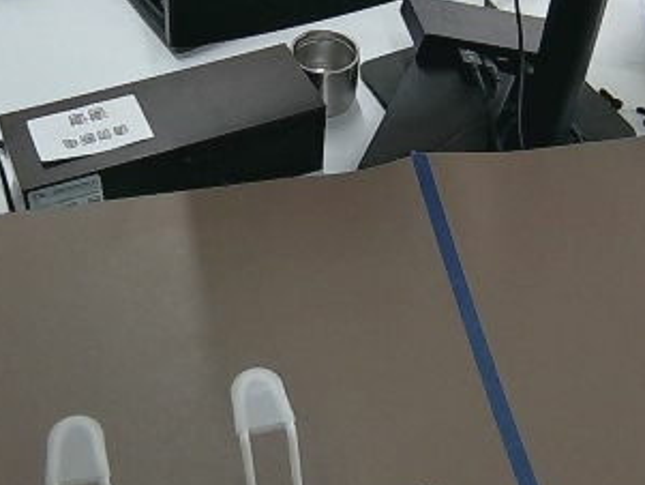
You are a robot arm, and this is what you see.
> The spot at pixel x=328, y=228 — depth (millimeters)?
Approximately 610 mm.
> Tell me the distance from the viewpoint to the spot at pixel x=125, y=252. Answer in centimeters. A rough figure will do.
59 cm from the camera.
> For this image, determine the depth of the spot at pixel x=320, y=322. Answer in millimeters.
Depth: 567 mm.
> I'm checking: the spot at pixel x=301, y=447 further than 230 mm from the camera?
Yep
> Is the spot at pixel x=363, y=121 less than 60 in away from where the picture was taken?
Yep
